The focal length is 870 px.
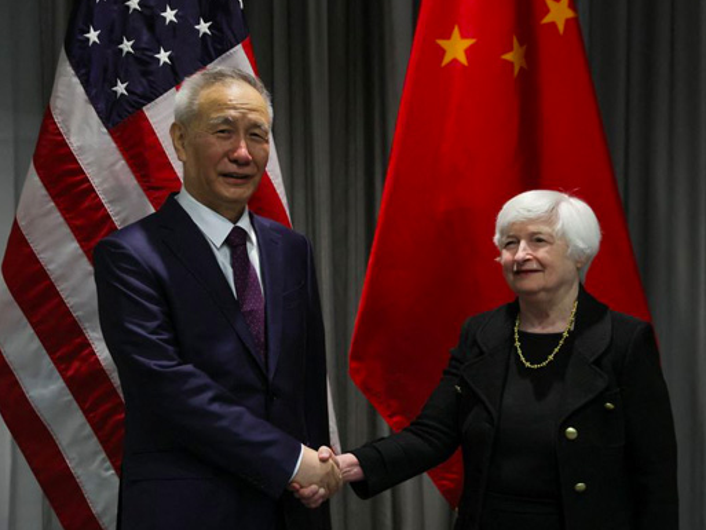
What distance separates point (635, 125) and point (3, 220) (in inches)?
93.2

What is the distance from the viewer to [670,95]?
10.5 ft

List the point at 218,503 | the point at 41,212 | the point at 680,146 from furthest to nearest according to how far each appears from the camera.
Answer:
the point at 680,146 → the point at 41,212 → the point at 218,503

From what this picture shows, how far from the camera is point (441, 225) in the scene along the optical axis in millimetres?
2622

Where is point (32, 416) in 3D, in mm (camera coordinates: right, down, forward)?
(-937, 442, 2535)

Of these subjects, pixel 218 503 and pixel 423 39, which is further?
pixel 423 39

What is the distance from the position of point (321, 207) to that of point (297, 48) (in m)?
0.60

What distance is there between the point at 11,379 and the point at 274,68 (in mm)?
1442

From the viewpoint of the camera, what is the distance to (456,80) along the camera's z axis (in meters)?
2.62

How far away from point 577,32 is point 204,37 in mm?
1122

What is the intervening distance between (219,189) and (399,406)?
3.28ft

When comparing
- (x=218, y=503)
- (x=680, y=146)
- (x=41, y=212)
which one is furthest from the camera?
(x=680, y=146)

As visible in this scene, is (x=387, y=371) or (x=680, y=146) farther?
(x=680, y=146)

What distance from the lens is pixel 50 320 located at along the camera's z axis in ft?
8.30

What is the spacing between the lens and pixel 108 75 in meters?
2.56

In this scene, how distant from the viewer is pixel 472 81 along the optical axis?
261cm

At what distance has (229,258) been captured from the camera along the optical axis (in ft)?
6.67

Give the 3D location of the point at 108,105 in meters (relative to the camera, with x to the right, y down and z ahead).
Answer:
(-0.72, -0.47, 2.55)

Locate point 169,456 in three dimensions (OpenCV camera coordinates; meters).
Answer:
(-0.41, 0.42, 1.92)

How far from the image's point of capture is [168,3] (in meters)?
2.57

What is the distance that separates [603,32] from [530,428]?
6.09 ft

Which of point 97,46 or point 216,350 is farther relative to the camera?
point 97,46

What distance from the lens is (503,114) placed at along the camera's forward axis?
2.60 meters
